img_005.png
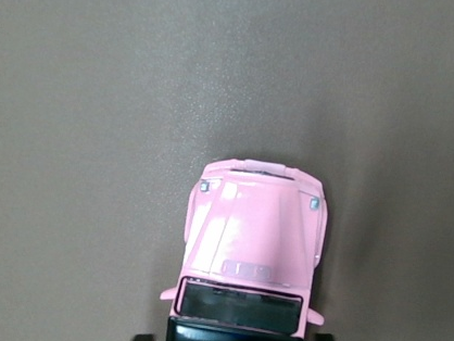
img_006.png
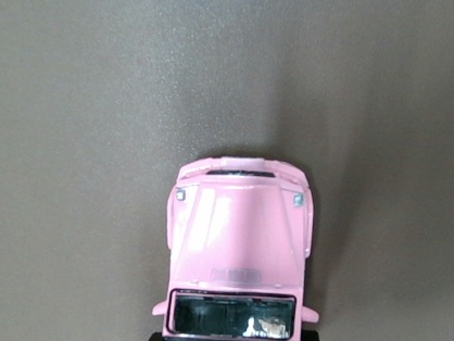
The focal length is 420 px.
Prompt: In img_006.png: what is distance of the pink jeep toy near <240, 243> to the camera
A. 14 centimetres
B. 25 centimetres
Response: A. 14 centimetres

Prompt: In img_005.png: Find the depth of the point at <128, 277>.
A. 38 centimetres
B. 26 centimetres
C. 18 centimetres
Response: C. 18 centimetres

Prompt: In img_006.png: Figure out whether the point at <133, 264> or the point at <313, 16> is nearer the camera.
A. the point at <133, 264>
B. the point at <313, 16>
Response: B. the point at <313, 16>

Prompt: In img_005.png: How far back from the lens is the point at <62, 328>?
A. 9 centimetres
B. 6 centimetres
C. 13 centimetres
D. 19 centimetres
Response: D. 19 centimetres

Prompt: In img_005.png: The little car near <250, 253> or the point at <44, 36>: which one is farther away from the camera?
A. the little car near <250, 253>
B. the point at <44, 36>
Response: B. the point at <44, 36>

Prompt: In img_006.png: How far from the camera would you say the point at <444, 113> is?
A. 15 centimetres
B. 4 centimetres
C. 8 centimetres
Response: A. 15 centimetres

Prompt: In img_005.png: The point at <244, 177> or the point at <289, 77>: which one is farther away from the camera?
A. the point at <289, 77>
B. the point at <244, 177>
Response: A. the point at <289, 77>

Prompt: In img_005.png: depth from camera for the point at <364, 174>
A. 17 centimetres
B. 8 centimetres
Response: A. 17 centimetres

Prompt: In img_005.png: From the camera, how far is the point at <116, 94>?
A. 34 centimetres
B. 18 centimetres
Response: B. 18 centimetres

